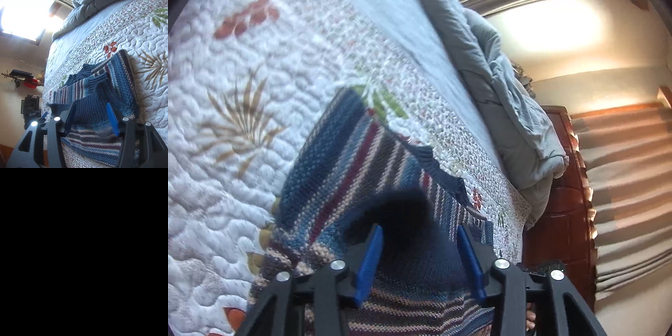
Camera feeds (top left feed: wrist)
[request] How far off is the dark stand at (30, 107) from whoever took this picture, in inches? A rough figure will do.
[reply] 67 in
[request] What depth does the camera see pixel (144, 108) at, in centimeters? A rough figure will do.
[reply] 12 cm
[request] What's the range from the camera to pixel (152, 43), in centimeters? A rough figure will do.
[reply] 12 cm
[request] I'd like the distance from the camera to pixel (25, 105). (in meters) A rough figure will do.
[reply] 1.73 m
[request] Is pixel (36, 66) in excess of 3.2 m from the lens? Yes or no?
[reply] No
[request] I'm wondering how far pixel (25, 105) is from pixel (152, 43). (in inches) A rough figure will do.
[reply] 100 in
